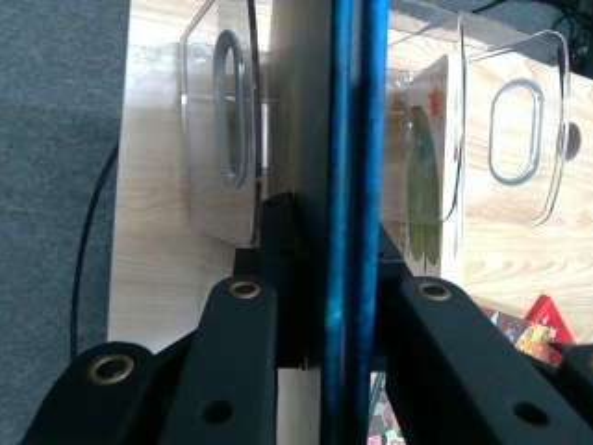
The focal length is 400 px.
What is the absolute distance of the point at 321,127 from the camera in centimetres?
7.6

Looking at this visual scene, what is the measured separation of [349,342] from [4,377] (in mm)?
1031

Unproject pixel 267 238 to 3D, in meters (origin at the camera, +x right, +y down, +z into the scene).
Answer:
(-0.007, 0.004, 0.096)

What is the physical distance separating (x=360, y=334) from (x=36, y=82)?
37.33 inches

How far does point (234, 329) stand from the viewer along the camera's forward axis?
0.215ft

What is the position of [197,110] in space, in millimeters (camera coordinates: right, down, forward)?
(-79, -89, 316)

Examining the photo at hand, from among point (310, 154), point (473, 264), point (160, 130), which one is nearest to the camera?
point (310, 154)

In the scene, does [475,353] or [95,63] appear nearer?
[475,353]

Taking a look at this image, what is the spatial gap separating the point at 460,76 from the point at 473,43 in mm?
55

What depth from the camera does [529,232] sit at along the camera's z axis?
0.533 meters

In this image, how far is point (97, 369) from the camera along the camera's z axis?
0.058 m

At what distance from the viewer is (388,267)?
8.3cm

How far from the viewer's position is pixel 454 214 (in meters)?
0.294

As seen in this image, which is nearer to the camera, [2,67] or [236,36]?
[236,36]

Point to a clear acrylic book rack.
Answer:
[227,130]

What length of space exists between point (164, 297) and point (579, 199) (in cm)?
56.4

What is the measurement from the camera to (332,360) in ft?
0.237

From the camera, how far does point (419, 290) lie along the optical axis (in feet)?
0.255
